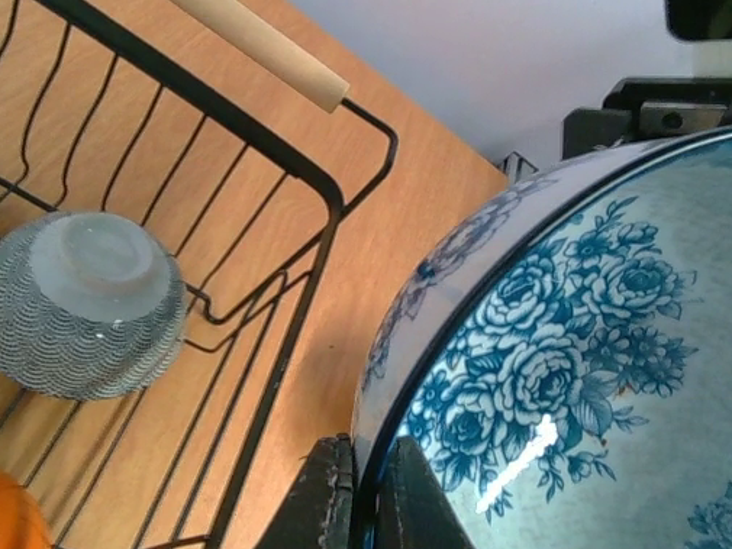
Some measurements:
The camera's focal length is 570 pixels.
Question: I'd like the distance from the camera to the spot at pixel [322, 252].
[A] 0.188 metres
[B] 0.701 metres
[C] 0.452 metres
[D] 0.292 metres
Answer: D

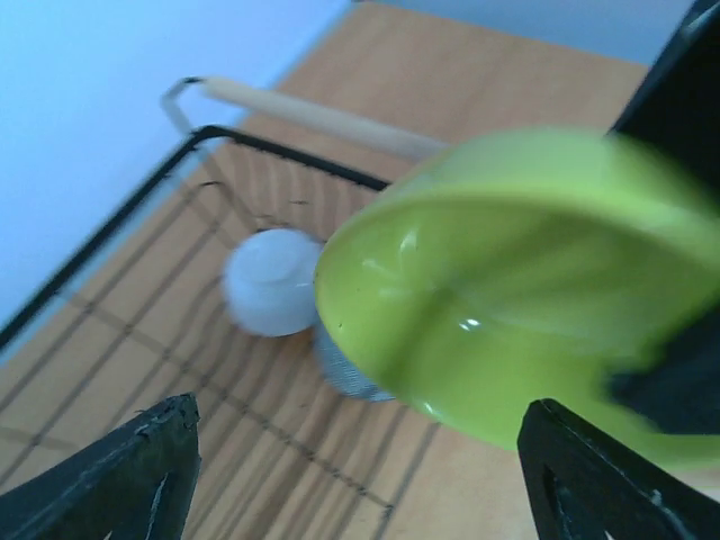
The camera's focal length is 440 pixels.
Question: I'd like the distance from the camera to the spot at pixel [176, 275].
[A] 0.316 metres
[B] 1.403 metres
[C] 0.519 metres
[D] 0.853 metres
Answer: C

